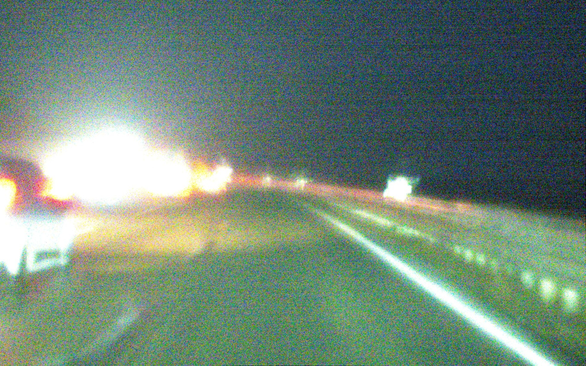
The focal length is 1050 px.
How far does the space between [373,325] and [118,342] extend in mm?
2689

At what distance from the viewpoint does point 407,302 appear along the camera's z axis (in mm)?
12449

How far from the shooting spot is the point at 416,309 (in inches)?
477

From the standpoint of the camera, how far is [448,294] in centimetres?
1377

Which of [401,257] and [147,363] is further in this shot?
[401,257]

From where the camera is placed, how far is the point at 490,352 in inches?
367

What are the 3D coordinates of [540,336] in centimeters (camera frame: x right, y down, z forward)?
(244, 153, 1023)

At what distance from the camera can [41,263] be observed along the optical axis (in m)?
12.8

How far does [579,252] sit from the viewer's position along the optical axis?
11.1 metres

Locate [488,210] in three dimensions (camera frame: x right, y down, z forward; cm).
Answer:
(649, 101, 3433)

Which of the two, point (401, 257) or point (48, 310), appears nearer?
point (48, 310)

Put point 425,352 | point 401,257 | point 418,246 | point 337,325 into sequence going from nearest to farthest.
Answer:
point 425,352, point 337,325, point 401,257, point 418,246

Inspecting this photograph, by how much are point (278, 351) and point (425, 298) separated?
180 inches

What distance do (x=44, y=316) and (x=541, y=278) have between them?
6263mm

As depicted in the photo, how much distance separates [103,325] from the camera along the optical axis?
10.7m

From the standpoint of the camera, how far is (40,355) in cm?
892

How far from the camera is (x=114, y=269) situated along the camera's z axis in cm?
1660

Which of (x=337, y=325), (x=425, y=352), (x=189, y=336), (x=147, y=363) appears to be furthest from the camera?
(x=337, y=325)

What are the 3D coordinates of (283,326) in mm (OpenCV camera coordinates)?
(-82, 1503, 10778)

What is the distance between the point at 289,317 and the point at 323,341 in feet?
4.62

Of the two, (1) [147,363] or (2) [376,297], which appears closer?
(1) [147,363]

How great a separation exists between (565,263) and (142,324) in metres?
4.72

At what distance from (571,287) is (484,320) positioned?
2037 mm
